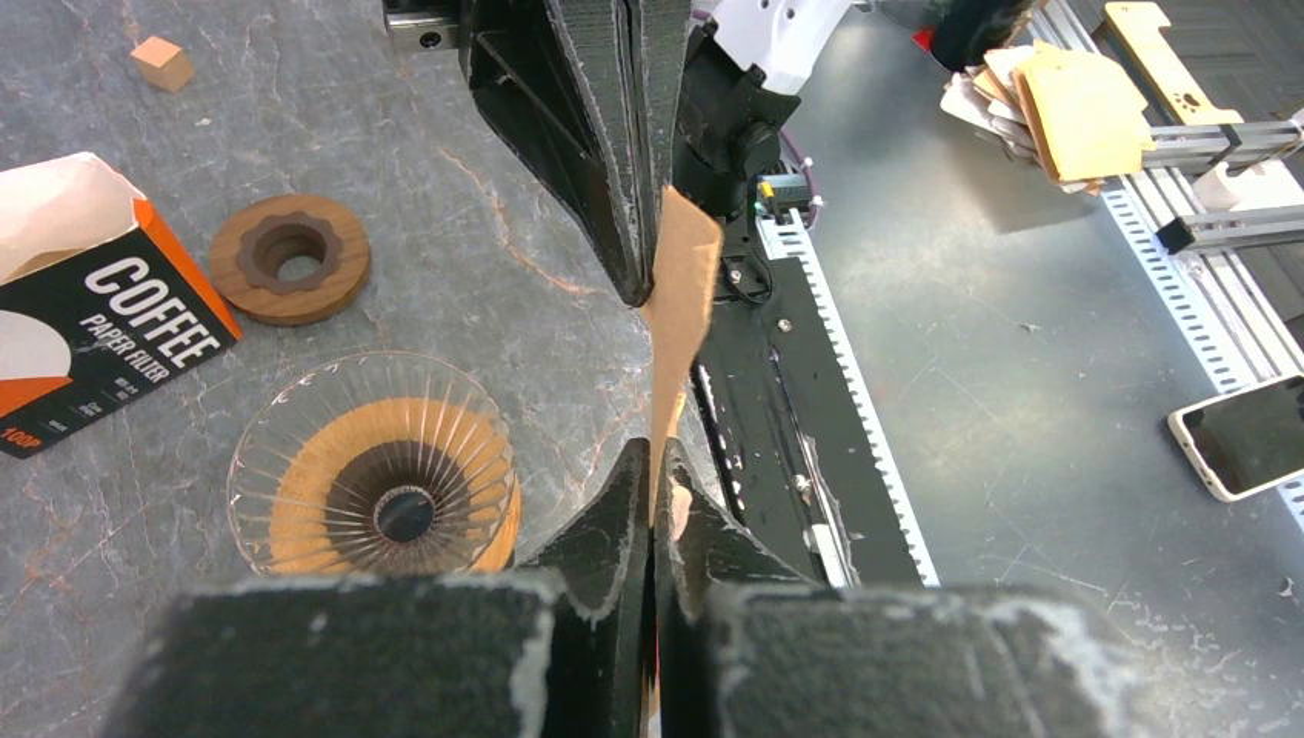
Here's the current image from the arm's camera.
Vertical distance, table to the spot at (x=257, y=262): 23 mm.
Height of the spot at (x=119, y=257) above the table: 119 mm.
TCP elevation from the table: 298 mm.
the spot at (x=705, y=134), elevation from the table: 113 mm.
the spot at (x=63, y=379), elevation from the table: 51 mm.
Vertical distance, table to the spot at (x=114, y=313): 84 mm.
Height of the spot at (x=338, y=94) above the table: 0 mm.
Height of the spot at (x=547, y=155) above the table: 290 mm.
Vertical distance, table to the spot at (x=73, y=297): 106 mm.
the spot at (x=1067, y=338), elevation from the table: 0 mm.
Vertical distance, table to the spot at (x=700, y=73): 133 mm.
